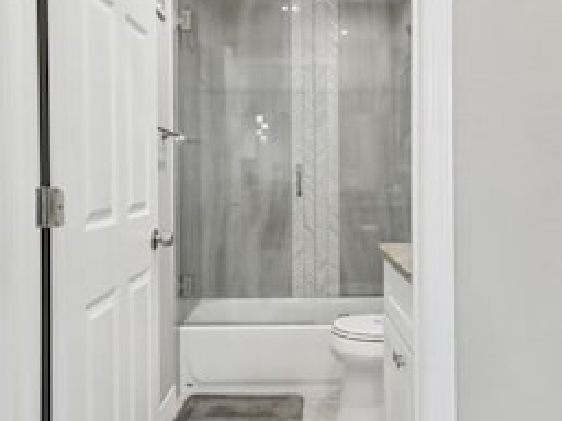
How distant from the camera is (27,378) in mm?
1416

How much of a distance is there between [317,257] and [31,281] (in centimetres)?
311

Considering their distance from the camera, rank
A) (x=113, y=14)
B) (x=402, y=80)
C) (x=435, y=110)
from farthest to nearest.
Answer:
(x=402, y=80) → (x=113, y=14) → (x=435, y=110)

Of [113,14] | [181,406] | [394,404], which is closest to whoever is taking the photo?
[113,14]

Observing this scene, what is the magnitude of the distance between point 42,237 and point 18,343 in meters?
0.23

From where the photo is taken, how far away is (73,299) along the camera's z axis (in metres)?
1.58

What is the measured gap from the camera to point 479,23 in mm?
1299

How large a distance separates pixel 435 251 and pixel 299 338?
99.0 inches

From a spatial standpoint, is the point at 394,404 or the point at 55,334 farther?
the point at 394,404

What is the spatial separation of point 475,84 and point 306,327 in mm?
2631

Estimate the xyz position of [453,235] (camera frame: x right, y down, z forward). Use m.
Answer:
(0.32, 0.04, 1.32)

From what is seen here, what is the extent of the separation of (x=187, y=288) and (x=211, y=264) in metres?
0.24

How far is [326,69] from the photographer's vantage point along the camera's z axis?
14.4ft

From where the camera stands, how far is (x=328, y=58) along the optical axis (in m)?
4.37

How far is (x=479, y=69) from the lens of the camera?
1.31 m

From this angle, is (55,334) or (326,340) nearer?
(55,334)

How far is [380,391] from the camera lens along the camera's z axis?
306cm

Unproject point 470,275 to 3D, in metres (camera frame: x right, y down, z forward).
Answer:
(0.36, 0.12, 1.34)

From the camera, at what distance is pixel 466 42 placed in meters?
1.30

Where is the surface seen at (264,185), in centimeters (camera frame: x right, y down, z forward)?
(-9, -16, 440)

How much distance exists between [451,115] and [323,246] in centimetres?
316

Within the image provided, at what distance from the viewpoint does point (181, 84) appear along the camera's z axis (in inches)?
164

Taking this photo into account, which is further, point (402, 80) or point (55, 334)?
point (402, 80)
